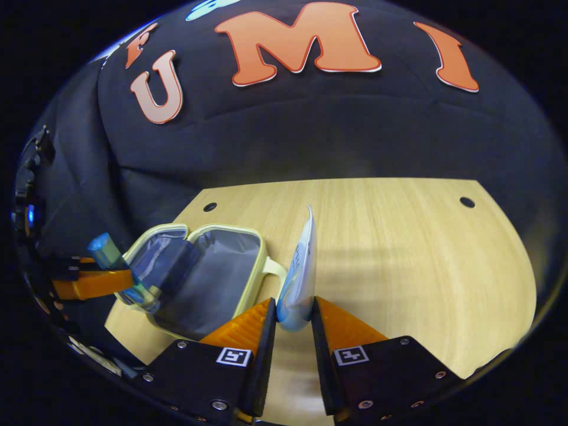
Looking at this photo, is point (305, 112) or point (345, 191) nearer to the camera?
point (305, 112)

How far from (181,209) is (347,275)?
0.769 m

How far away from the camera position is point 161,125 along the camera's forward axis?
19.65 inches

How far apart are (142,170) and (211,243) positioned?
2.067 feet

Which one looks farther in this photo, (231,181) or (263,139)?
(231,181)

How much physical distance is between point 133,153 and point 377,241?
100.1 cm

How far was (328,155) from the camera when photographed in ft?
1.723

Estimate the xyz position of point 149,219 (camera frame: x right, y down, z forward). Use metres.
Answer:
(-0.659, 0.032, 0.771)

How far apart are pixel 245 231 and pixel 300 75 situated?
1.430ft

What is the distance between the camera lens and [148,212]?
2.438ft

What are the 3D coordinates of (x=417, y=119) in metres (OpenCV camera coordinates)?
(0.338, -0.278, 0.343)

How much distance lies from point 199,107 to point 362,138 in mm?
481

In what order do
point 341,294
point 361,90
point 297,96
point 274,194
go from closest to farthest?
1. point 341,294
2. point 361,90
3. point 297,96
4. point 274,194

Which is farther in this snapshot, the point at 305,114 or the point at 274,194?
the point at 274,194

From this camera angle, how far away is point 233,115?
1.524ft

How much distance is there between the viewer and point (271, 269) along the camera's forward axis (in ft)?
1.106

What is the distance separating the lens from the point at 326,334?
8.2cm

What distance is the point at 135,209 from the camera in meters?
0.701

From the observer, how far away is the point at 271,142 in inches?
20.72

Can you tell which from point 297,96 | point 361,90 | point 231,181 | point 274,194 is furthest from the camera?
point 231,181

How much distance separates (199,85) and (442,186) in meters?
0.799

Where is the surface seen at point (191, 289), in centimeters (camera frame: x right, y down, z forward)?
(-20.8, 19.1, 35.8)

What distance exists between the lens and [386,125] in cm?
39.3
